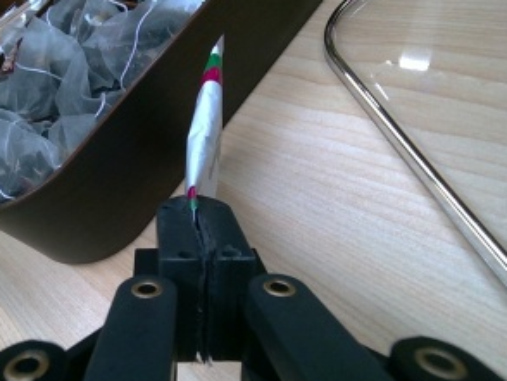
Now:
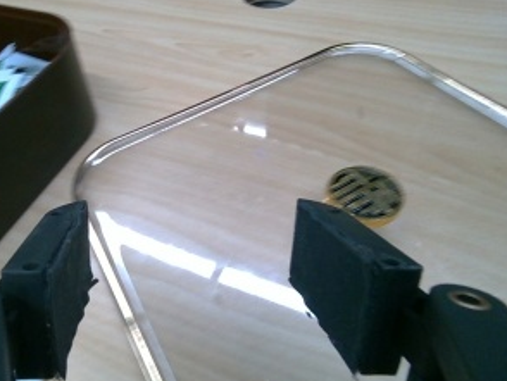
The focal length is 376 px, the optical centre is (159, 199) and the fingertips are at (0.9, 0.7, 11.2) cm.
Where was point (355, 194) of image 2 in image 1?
out of view
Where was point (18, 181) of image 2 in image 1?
[265, 34]
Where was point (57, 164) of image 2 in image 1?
[297, 23]
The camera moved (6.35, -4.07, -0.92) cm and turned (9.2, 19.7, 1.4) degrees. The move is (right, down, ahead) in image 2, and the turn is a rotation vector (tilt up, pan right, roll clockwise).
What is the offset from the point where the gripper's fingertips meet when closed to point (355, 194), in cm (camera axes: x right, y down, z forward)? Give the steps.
In image 1: out of view, so can't triangulate
Depth ≈ 17.6 cm
Right of the camera = (x - centre x) × depth / focal length = (355 - 159) × 17.6 / 376 = 9.2 cm
Down from the camera = (y - centre y) × depth / focal length = (194 - 199) × 17.6 / 376 = -0.2 cm
From the fingertips = (right, down, depth) - fingertips = (9.2, -0.2, 17.6) - (0.9, 0.7, 11.2) = (8.3, -0.9, 6.4) cm
Between the fingers? no
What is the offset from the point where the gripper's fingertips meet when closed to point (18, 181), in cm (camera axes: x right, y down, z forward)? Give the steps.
In image 1: (265, 34)
Lens distortion: small
Corrected for the turn = (265, 34) rotated by (-9.2, -19.7, -1.4) degrees = (128, 106)
Parallax in x = 128 - 18 = 110 px
Pixels from centre = 128 - 159 = -31 px
Depth = (focal length × move right - pixels from centre × move ahead) / parallax = (376 × 6.35 - (-31) × (-0.92)) / 110 = (2387.6 - 28.52) / 110 = 2359.08 / 110 = 21.4 cm
Right of the camera = (x - centre x) × depth / focal length = (18 - 159) × 21.4 / 376 = -8.0 cm
Down from the camera = (y - centre y) × depth / focal length = (181 - 199) × 21.4 / 376 = -1.0 cm
From the fingertips = (right, down, depth) - fingertips = (-8.0, -1.0, 21.4) - (0.9, 0.7, 11.2) = (-8.9, -1.7, 10.2) cm
Between the fingers? no
